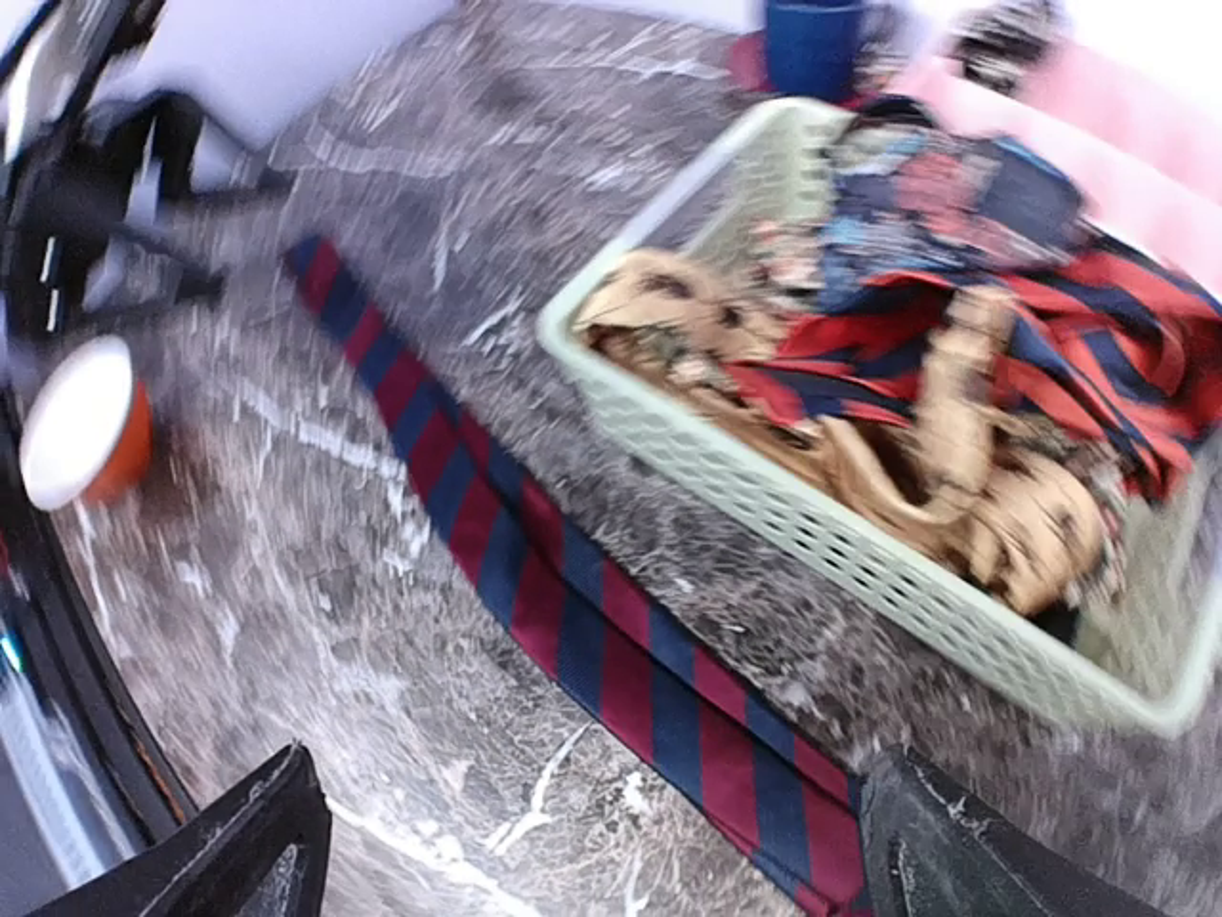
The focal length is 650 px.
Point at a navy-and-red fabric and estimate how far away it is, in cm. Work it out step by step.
Location: (617, 650)
Edges: (518, 642), (606, 556)
Size in the image = √((606 − 518)² + (642 − 556)²) = 123 px
True size ≈ 5.6 cm
Depth = focal length × true size / size in the image = 650 × 5.6 / 123 = 29.6 cm
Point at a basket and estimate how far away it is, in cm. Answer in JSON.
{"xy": [1138, 673], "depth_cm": 18.5}
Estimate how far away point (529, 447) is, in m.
0.335
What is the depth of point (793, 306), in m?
0.317
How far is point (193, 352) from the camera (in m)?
0.428
